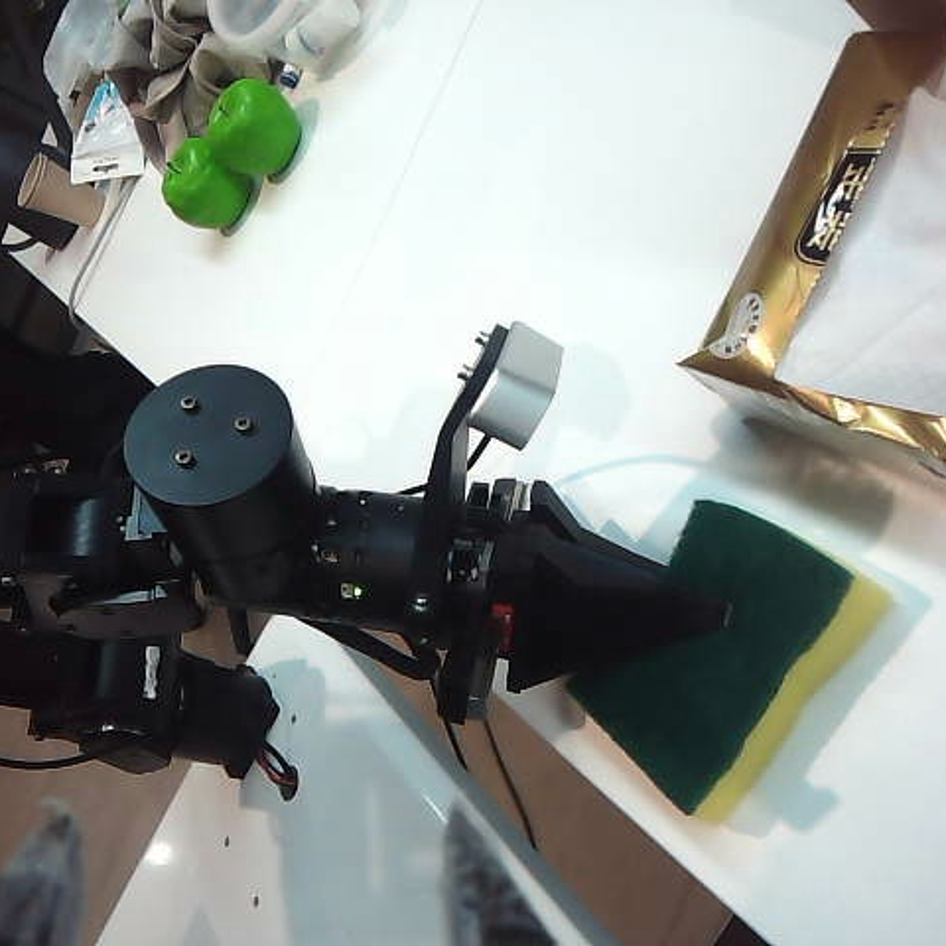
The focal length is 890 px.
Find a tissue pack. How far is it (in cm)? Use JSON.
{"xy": [881, 67], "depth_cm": 30.4}
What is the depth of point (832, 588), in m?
0.298
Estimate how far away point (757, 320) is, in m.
0.308
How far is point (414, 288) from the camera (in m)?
0.597
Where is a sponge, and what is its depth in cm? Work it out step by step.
Pixel: (702, 710)
Endpoints: (638, 766), (802, 541)
Size in the image = √((802 − 638)² + (766 − 541)²) = 278 px
Real size ≈ 10.1 cm
Depth = focal length × real size ÷ size in the image = 890 × 10.1 ÷ 278 = 32.3 cm
